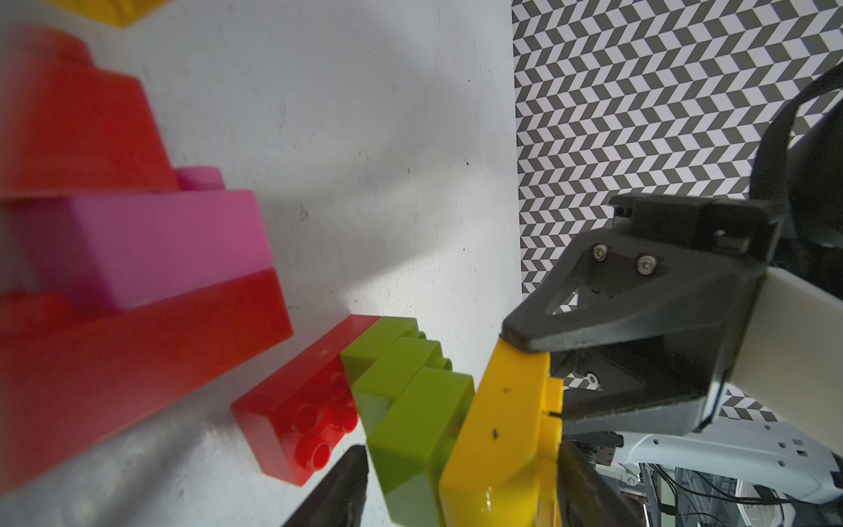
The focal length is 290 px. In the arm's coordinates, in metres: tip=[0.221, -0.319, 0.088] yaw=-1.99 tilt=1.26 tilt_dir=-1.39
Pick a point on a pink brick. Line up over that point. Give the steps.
Pink brick: pixel (124, 251)
Spot straight below the gripper: (336, 430)
Gap right in the picture: about -0.065 m
Gap up in the picture: about 0.052 m
Picture right, in the arm's axes = (cos(yaw), sin(yaw)) = (cos(-1.99), sin(-1.99)) = (-0.407, -0.913)
Picture up, in the arm's axes = (-sin(yaw), cos(yaw)) = (0.913, -0.407)
Move = gap right * picture right + gap up * picture up = -0.065 * (-0.407, -0.913) + 0.052 * (0.913, -0.407) = (0.074, 0.038) m
Target = tip + move = (0.221, -0.319) + (0.074, 0.038) = (0.295, -0.281) m
Length of the move = sqrt(0.074^2 + 0.038^2) = 0.083 m
Lined up to begin with (within 0.02 m)? 0.083 >= 0.02, so no
